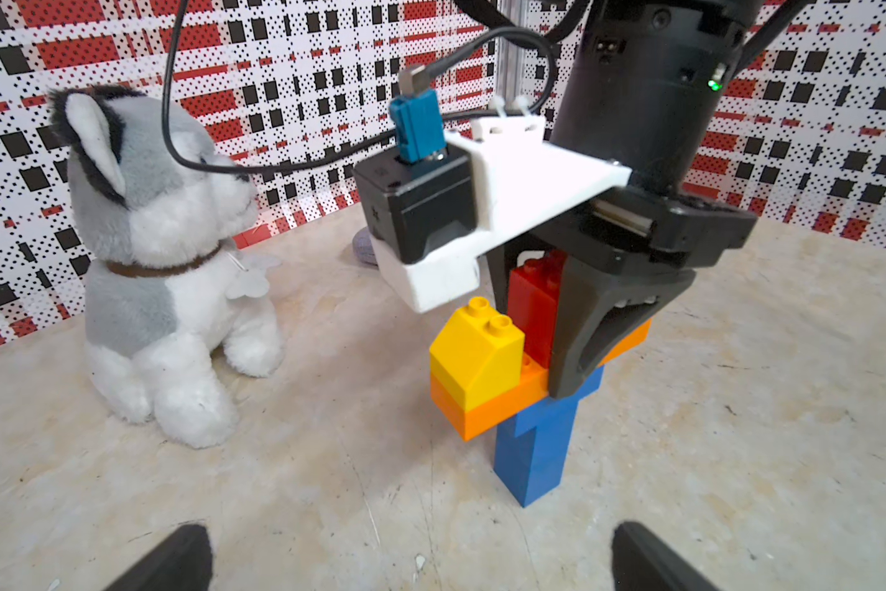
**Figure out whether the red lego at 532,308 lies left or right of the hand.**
right

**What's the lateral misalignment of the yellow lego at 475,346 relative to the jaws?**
3.1 cm right

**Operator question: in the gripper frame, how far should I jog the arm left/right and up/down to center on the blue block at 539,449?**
7.8 cm right / 9.3 cm down

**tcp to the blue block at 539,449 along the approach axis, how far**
12.1 cm

